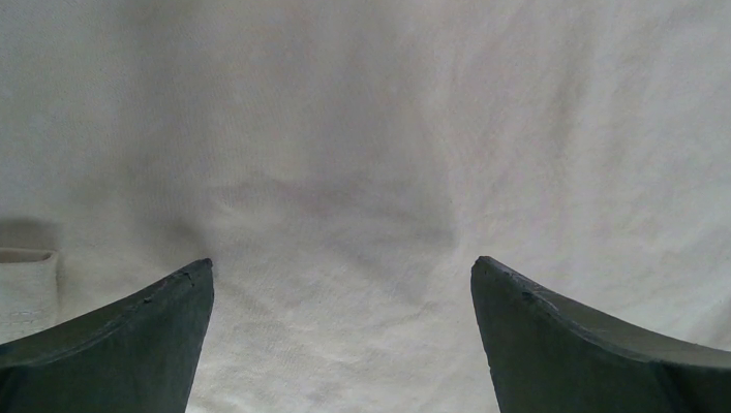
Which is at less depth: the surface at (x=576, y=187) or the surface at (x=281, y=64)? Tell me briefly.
Closer: the surface at (x=281, y=64)
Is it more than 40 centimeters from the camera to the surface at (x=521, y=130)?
Nope
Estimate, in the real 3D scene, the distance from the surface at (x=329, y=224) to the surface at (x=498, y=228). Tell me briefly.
Roughly 6.5 centimeters.
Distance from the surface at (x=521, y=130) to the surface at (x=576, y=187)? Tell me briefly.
That's roughly 3.4 centimeters.
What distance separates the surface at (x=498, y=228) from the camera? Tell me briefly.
Maybe 17.1 centimeters.
